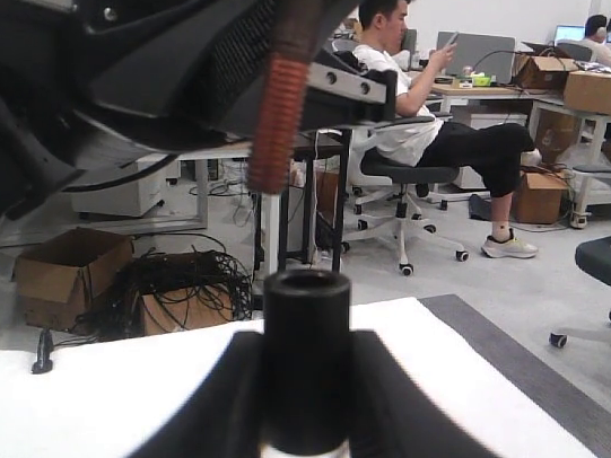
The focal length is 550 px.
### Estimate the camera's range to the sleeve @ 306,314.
10.4 centimetres

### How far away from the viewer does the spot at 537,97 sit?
337.1 centimetres

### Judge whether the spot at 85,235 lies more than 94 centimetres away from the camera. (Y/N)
Y

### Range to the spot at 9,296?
222.6 centimetres

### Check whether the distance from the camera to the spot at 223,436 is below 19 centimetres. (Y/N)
Y

